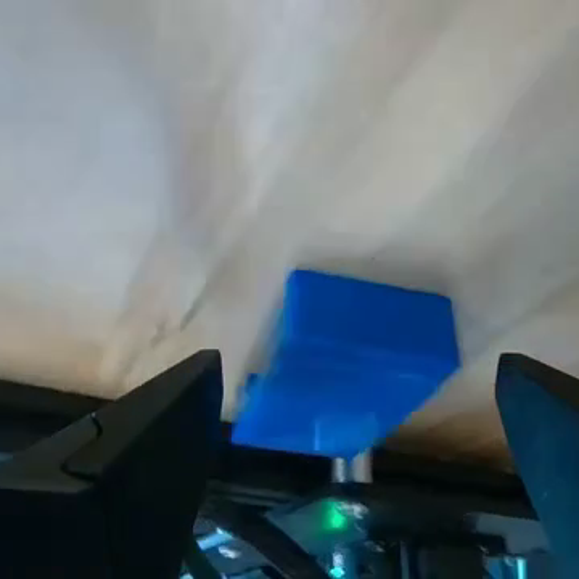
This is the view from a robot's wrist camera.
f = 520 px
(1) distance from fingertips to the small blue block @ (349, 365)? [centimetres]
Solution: 1.3 cm.
